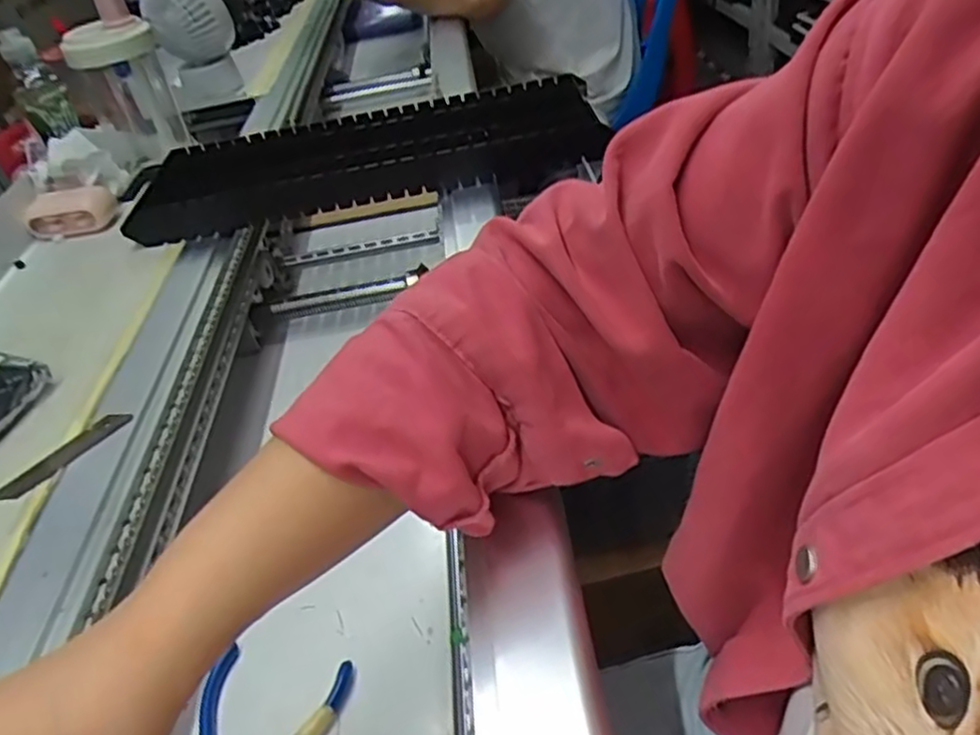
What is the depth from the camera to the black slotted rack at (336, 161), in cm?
64.8
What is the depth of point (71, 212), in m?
0.622
